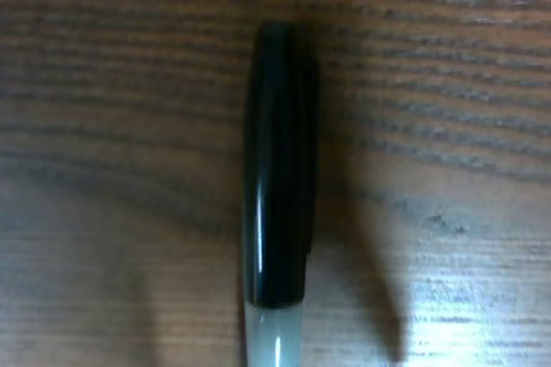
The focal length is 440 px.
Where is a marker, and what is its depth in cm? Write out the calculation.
Position in the image: (280, 136)
Edges: (243, 253), (306, 255)
Size in pixels = sqrt((306 - 243)^2 + (255 - 253)^2) = 63 px
Real size ≈ 1.2 cm
Depth = focal length * real size / size in pixels = 440 * 1.2 / 63 = 8.4 cm
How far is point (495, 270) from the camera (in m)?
0.099
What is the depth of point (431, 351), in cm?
10.6
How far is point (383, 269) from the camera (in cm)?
9.8
